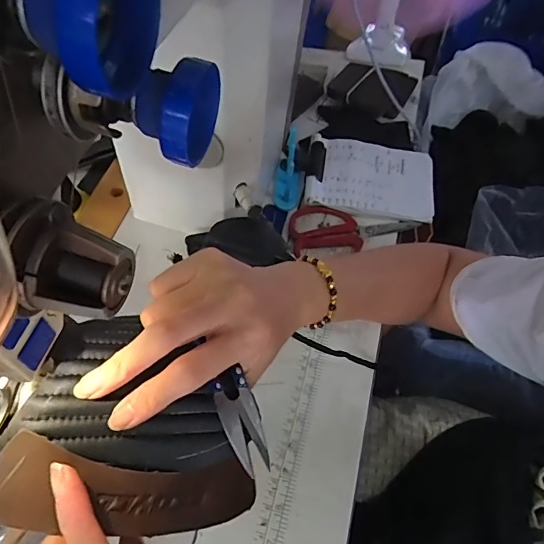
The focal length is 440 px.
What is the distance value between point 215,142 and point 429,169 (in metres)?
0.27

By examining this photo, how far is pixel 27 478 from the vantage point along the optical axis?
189 millimetres

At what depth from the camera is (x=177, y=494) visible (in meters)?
0.23

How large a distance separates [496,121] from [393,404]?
0.55m

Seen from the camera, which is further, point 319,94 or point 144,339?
point 319,94

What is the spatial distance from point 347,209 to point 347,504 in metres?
0.29

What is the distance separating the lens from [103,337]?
237 millimetres

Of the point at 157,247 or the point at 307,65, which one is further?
the point at 307,65

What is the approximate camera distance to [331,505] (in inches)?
13.61

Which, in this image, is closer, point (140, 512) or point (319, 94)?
point (140, 512)

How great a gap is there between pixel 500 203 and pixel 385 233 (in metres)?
0.17

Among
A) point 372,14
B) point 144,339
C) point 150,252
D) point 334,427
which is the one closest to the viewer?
point 144,339

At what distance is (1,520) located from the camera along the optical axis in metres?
0.18

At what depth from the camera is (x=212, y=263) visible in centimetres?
24.8

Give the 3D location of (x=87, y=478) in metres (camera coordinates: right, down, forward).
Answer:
(-0.085, 0.095, 0.204)

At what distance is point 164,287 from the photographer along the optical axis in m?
0.24

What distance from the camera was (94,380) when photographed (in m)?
0.21

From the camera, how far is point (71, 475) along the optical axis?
0.19 meters

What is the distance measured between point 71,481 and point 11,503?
24 millimetres

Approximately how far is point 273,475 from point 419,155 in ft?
1.26

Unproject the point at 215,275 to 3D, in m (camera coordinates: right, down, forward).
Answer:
(-0.031, 0.002, 0.241)

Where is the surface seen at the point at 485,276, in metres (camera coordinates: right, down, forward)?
(0.171, 0.004, 0.356)

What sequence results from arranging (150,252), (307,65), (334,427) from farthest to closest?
1. (307,65)
2. (150,252)
3. (334,427)
